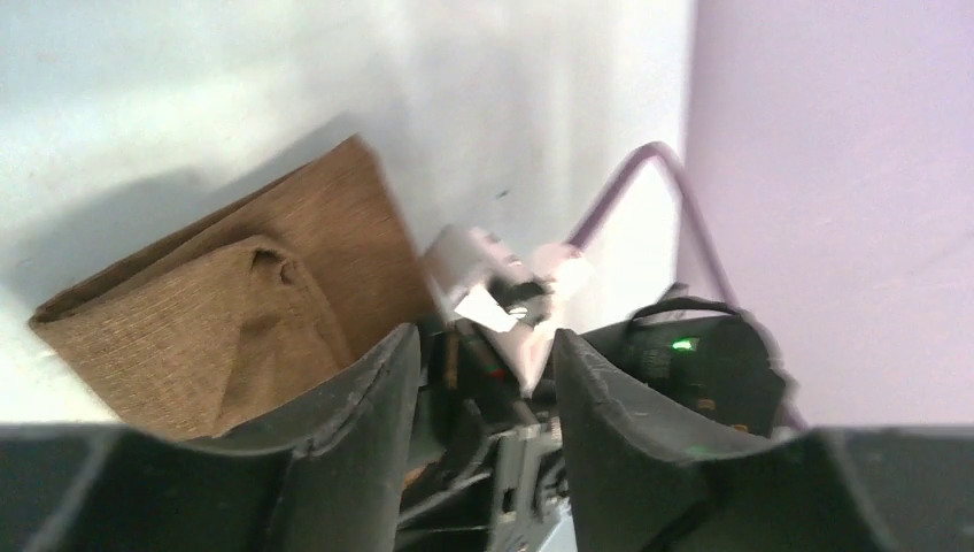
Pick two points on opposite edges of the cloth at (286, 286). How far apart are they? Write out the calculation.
Actual size ≈ 13.9 cm
Edges: (94, 389), (402, 225)
Size in the image = √((402 - 94)² + (389 - 225)²) = 349 px
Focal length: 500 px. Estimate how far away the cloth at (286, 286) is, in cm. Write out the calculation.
Depth = focal length · actual size / size in the image = 500 · 13.9 / 349 = 19.9 cm
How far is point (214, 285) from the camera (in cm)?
19.0
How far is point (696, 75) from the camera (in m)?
0.582
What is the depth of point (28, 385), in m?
0.163
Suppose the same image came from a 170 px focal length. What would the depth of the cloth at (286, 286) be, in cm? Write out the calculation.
Depth = focal length · actual size / size in the image = 170 · 13.9 / 349 = 6.8 cm
